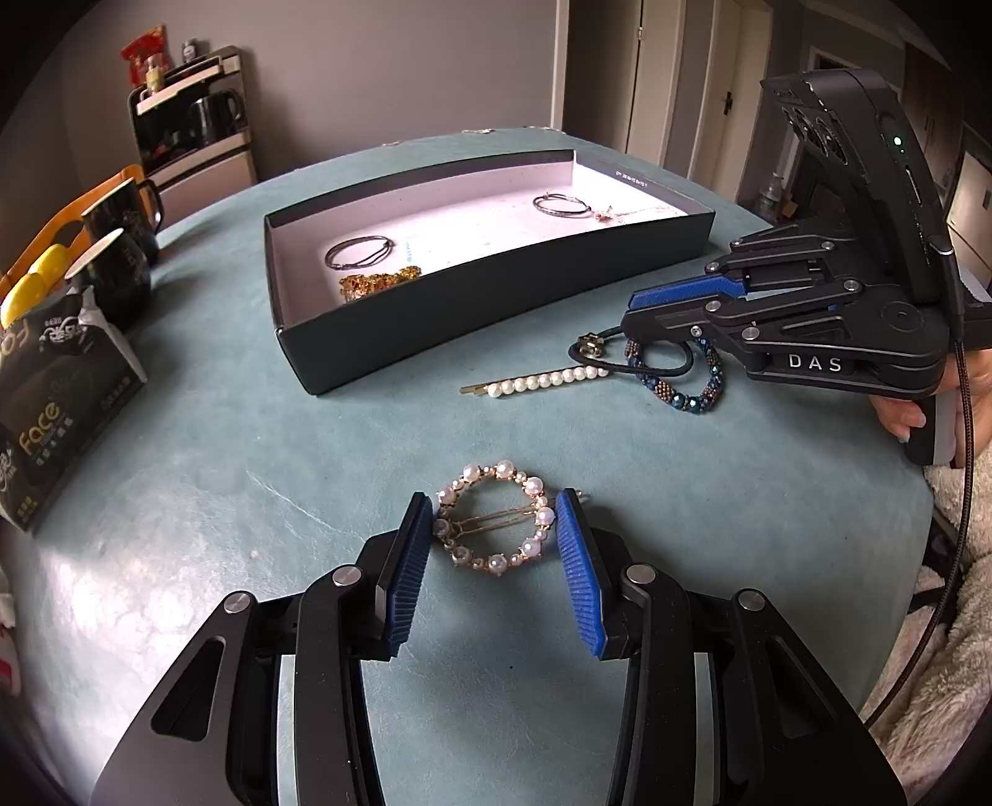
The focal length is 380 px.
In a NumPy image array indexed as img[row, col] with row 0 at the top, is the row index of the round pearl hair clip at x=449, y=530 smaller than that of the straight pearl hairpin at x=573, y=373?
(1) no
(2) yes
(1)
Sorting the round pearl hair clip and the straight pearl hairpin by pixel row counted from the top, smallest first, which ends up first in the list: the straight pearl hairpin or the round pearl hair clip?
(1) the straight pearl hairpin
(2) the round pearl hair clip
(1)
